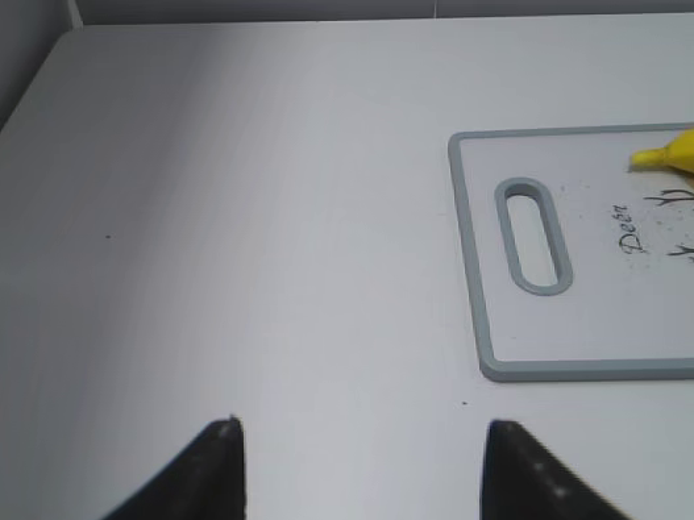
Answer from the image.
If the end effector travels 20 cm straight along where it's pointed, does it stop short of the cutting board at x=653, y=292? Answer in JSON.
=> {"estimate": true}
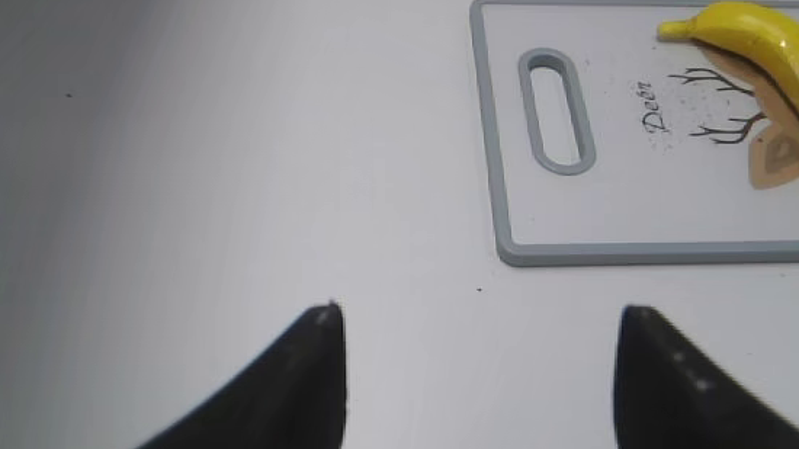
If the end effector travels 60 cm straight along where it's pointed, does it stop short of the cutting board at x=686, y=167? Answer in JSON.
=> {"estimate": false}
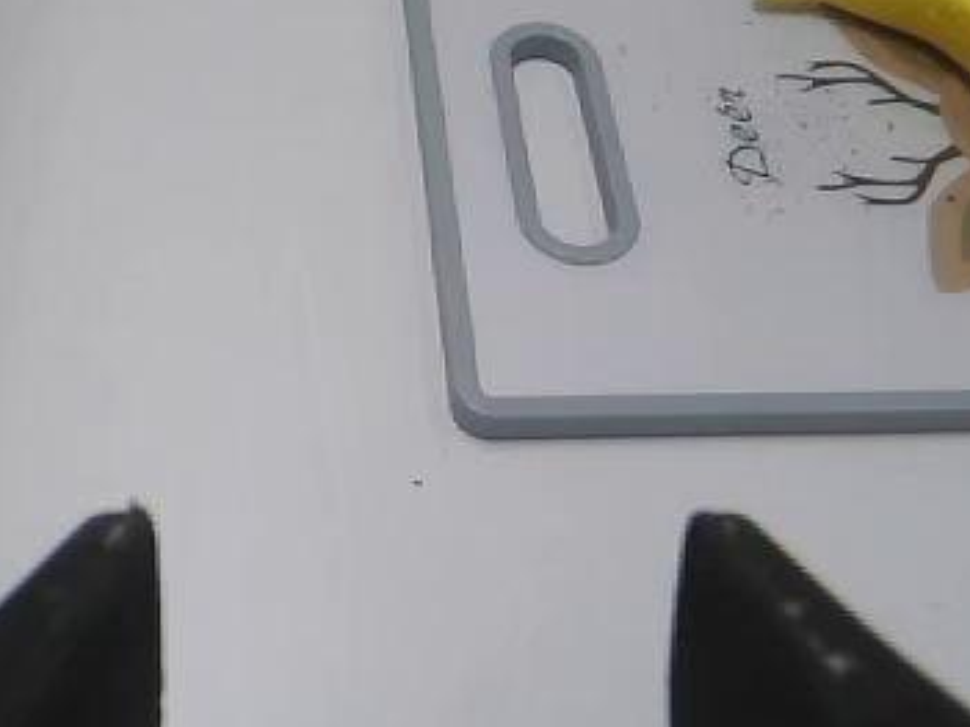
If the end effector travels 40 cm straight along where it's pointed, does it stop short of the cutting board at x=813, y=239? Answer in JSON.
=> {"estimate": false}
